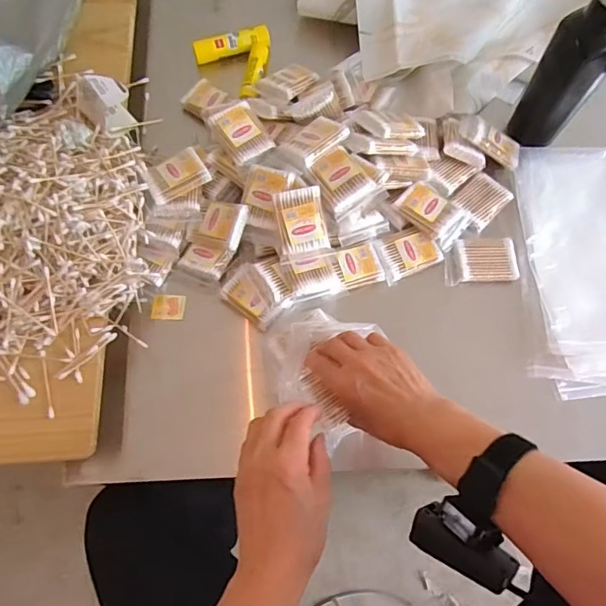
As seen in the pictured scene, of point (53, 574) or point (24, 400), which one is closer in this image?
point (24, 400)

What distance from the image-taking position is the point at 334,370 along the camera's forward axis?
0.44 m

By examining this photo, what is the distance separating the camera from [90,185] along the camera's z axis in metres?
0.54

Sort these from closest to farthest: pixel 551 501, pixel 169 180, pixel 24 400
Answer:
pixel 551 501, pixel 24 400, pixel 169 180

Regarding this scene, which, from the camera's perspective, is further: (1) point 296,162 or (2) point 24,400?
(1) point 296,162

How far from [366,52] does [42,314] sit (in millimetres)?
527

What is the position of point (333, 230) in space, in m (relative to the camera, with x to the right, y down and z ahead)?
(0.037, -0.089, 0.604)

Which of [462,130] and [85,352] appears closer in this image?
[85,352]

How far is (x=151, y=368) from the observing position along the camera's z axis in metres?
0.60

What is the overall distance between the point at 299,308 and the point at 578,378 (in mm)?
320

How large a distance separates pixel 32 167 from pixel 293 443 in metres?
0.41

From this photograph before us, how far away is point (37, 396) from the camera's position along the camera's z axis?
0.50 meters

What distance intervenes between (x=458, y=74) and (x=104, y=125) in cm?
47.0

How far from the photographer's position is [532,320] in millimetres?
579

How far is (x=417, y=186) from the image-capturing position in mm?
616

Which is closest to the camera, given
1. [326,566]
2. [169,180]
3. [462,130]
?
[169,180]

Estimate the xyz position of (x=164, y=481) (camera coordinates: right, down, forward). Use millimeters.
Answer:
(-153, 197, 546)

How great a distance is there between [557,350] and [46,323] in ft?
1.78

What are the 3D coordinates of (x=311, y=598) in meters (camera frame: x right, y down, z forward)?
(0.014, 0.507, 0.849)

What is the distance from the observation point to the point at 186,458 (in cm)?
56.4

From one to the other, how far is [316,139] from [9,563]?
0.90 meters

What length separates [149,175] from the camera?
0.59 m

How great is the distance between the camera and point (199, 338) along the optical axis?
615 millimetres
